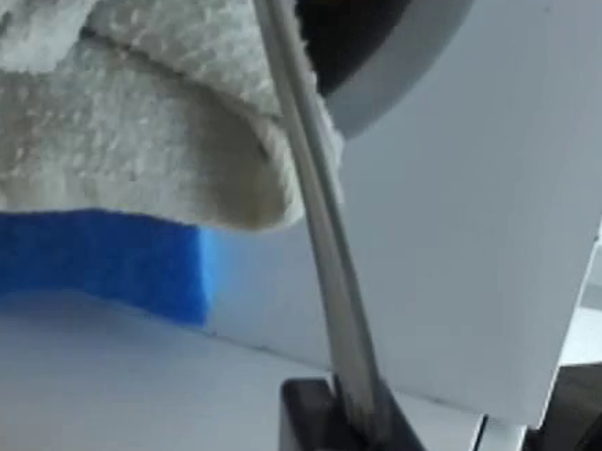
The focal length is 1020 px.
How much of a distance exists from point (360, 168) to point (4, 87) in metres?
0.083

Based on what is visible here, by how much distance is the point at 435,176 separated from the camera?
0.233m

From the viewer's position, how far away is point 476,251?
0.240 metres

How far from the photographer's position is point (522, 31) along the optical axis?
0.689ft

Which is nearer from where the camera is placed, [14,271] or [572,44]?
[572,44]

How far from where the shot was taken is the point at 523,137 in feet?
0.728

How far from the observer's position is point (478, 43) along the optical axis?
8.43 inches

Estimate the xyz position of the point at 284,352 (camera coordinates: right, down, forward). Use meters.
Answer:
(-0.005, 0.035, 0.276)

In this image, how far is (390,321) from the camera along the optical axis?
260 mm

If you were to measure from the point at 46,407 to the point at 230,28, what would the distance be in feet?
0.345

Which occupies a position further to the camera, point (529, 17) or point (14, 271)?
point (14, 271)

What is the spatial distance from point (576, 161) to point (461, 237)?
0.031 m

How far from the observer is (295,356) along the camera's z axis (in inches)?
10.89

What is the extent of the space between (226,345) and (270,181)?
75 millimetres

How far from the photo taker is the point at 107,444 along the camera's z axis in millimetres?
237

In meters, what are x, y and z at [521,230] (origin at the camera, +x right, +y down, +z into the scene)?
(0.048, 0.002, 0.234)

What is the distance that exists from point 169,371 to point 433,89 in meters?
0.101

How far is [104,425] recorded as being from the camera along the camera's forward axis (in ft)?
0.800

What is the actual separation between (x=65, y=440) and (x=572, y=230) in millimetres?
125

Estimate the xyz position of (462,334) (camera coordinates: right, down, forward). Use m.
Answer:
(0.039, 0.027, 0.255)
